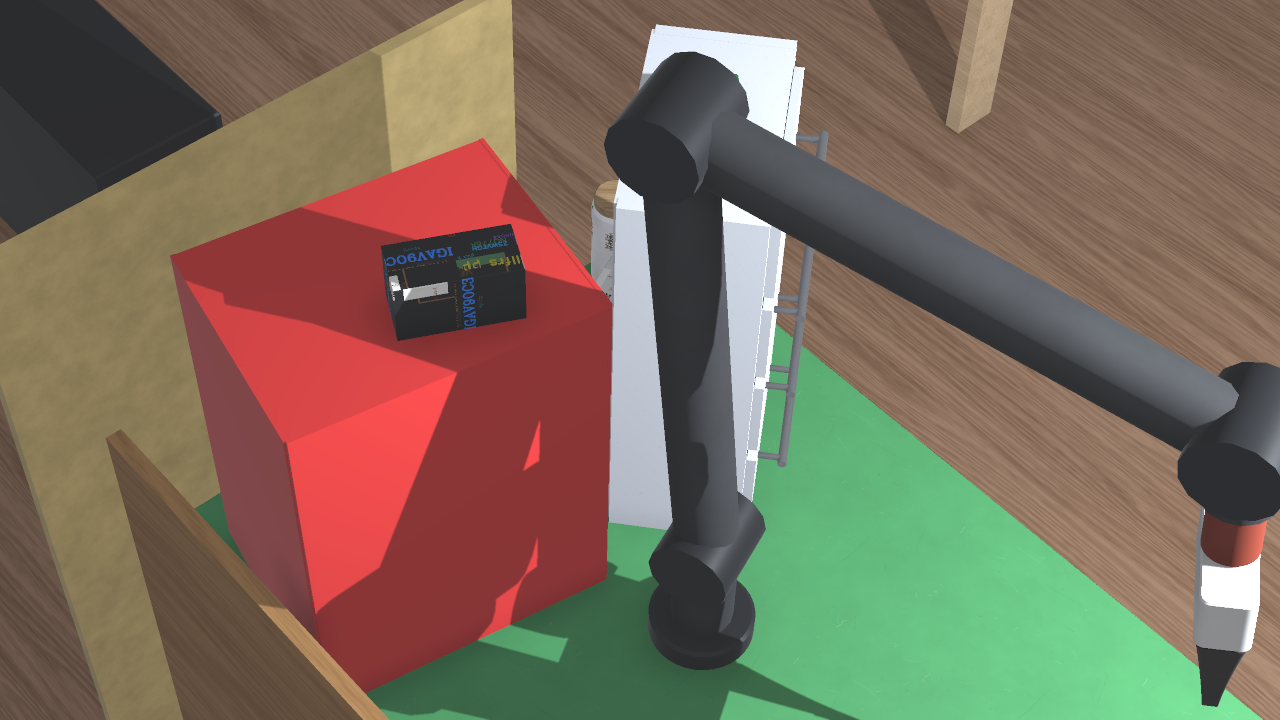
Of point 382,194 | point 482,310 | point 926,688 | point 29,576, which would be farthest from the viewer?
point 29,576

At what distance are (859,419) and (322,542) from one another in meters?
0.802

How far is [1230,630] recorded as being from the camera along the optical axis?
1843 mm

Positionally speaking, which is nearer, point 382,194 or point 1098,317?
point 1098,317

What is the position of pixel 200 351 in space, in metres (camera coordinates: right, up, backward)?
(-0.463, 0.009, -2.156)

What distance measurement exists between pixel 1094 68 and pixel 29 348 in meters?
2.676

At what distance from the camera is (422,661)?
7.671ft

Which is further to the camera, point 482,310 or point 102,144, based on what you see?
point 102,144

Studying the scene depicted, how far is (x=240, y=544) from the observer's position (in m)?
2.420

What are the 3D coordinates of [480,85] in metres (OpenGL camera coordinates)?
(-0.225, 0.388, -2.894)

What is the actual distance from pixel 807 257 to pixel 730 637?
442 mm

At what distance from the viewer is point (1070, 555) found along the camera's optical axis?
363.2 cm

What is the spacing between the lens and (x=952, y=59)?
450.0cm

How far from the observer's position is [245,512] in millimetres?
2298

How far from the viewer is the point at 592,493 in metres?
2.285

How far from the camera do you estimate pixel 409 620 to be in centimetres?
226.5

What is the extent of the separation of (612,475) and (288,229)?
20.33 inches

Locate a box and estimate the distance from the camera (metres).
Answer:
[454,282], 1.988 metres
